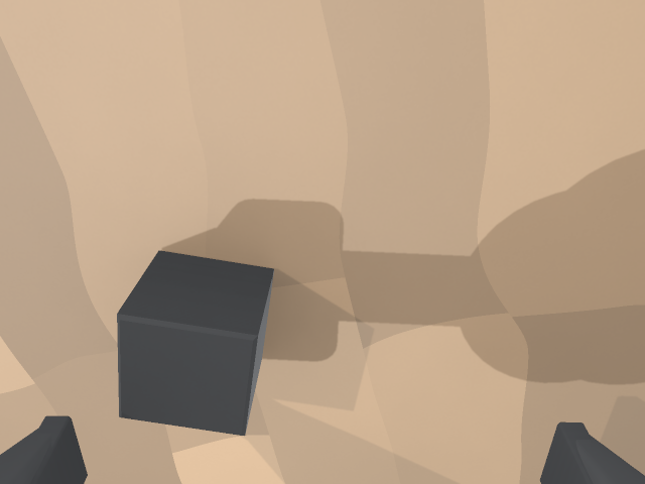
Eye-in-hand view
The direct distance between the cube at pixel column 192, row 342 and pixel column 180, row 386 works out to 13 millimetres.
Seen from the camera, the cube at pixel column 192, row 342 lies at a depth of 117 millimetres.
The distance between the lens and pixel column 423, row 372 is 157 millimetres.
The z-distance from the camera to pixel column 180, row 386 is 123 millimetres.
